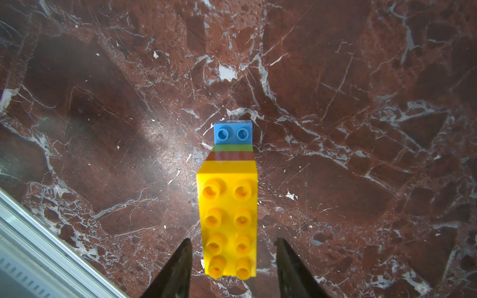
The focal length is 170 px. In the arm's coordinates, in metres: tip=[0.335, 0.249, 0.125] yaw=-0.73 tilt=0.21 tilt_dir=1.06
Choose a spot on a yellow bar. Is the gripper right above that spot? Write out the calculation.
Yellow bar: pixel (228, 213)
Going straight down, the gripper lands at: (234, 245)
Offset right in the image ≈ -0.003 m
Offset up in the image ≈ 0.020 m
Image right, in the arm's axes = (cos(yaw), sin(yaw)) = (cos(-0.73), sin(-0.73)) = (0.745, -0.667)
Image up, in the arm's axes = (-sin(yaw), cos(yaw)) = (0.667, 0.745)
Move = offset right × image right + offset up × image up = -0.003 × (0.745, -0.667) + 0.020 × (0.667, 0.745) = (0.011, 0.017) m
Goal = tip + move = (0.335, 0.249) + (0.011, 0.017) = (0.346, 0.266) m
Distance to move = √(0.011² + 0.017²) = 0.02025 m
Lined up (within 0.02 m)? 0.02025 ≥ 0.02, so no
